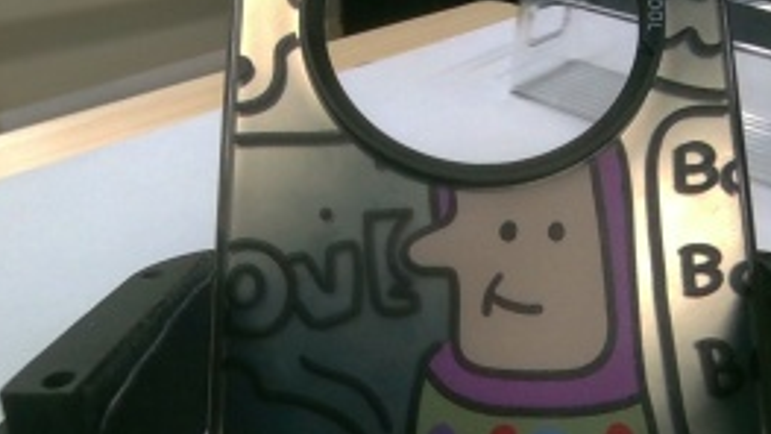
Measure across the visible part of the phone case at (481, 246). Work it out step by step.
Physical span ≈ 6.8 cm
Endpoints: (218, 246), (749, 246)
Span in the image = 749 - 218 = 531 px
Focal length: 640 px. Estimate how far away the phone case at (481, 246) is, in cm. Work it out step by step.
Depth = focal length * physical span / span in the image = 640 * 6.8 / 531 = 8.2 cm
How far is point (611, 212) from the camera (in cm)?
8.2
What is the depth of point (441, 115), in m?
0.412
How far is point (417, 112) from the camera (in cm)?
41.3
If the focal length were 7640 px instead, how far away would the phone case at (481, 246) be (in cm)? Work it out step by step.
Depth = focal length * physical span / span in the image = 7640 * 6.8 / 531 = 97.8 cm
